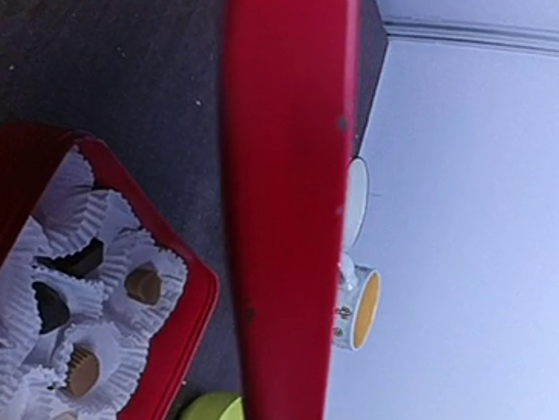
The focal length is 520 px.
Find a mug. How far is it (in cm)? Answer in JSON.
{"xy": [359, 282], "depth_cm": 49.0}
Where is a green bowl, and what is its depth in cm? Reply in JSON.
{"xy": [213, 414], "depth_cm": 41.6}
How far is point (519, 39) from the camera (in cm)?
80.3
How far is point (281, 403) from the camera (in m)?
0.067
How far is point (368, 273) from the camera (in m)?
0.504
